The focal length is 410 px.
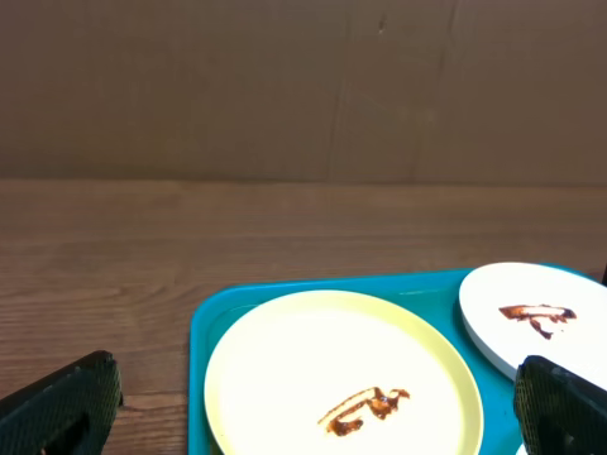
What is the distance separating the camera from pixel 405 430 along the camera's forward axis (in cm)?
26.5

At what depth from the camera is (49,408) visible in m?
0.073

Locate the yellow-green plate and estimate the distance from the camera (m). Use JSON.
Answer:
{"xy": [290, 341], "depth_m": 0.324}

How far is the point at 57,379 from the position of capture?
77 millimetres

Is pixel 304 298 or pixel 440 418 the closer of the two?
pixel 440 418

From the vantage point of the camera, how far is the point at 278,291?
374mm

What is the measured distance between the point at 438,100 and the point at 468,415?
0.461 m

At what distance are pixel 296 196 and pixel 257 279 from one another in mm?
203

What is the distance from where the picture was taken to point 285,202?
564 mm

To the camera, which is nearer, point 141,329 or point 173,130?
point 141,329

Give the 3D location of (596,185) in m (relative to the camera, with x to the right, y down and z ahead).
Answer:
(0.531, -0.077, 0.719)

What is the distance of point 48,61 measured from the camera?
1.674 feet

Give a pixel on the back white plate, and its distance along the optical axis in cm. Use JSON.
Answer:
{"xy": [581, 330], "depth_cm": 36.4}

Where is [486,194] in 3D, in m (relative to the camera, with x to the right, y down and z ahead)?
(0.294, -0.054, 0.649)

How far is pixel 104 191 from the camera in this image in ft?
1.811

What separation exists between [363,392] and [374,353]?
0.129 feet

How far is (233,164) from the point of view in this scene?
1.985 feet

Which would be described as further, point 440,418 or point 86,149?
point 86,149

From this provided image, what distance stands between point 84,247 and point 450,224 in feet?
1.456
